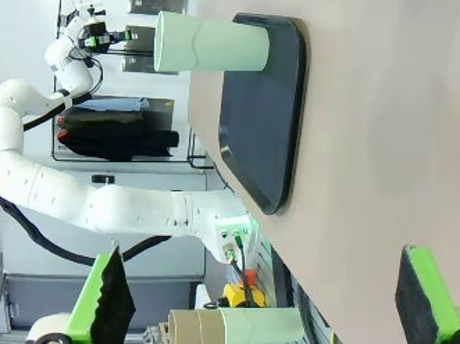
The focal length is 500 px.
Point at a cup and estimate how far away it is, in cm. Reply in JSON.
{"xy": [189, 45], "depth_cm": 67.7}
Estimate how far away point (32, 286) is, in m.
4.675
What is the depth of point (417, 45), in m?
0.393
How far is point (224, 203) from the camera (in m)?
1.189
